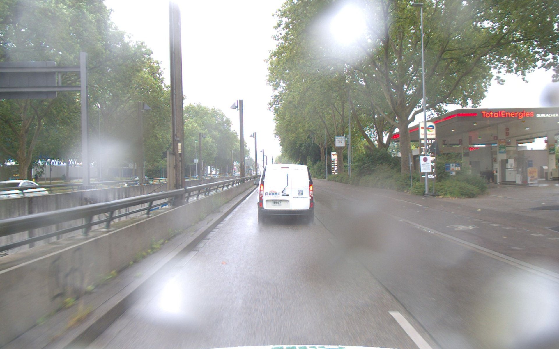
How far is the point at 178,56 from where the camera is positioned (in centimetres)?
1197

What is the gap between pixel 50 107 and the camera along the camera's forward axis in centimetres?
4434

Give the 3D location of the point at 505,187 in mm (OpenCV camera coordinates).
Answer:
(15930, 1084, 33801)

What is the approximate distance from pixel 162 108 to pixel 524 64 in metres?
46.7

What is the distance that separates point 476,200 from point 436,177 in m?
7.85

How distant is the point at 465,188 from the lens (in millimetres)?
24527

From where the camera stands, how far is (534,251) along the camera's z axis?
9096 mm

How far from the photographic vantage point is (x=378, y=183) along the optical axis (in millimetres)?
37099

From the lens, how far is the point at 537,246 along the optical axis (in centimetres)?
977

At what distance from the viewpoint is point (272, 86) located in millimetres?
68986

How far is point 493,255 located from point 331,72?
38152mm

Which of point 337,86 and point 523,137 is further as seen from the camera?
point 523,137

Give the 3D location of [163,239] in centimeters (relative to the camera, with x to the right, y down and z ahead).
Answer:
(-234, 125, 914)

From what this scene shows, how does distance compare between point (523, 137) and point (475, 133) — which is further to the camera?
point (523, 137)

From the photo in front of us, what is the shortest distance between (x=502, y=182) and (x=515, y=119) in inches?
236

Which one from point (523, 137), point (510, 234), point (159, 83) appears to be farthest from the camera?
point (159, 83)

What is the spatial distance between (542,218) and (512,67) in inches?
981

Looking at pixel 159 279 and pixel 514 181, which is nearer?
pixel 159 279

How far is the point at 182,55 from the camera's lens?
39.3 feet

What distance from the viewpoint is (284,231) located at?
42.3 feet

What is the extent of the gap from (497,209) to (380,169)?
24548 millimetres

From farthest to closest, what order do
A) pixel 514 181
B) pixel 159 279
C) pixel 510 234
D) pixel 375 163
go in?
pixel 375 163, pixel 514 181, pixel 510 234, pixel 159 279

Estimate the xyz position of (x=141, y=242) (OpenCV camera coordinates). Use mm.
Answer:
(-2330, 1116, 7699)
